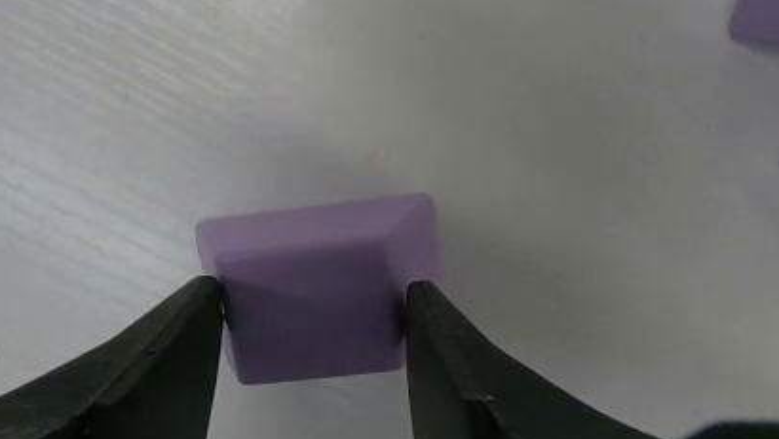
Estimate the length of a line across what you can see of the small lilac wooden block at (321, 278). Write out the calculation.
Physical span ≈ 3.6 cm
Endpoints: (313, 208), (334, 374)
Apparent span = sqrt((334 - 313)^2 + (374 - 208)^2) = 167 px
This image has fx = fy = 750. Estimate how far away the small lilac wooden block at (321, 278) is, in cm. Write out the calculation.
Distance from the camera = focal length * physical span / apparent span = 750 * 3.6 / 167 = 16.2 cm
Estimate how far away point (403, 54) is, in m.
0.154
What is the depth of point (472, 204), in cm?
16.3
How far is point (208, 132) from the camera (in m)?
0.161
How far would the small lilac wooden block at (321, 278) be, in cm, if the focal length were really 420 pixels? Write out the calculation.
Distance from the camera = focal length * physical span / apparent span = 420 * 3.6 / 167 = 9.1 cm
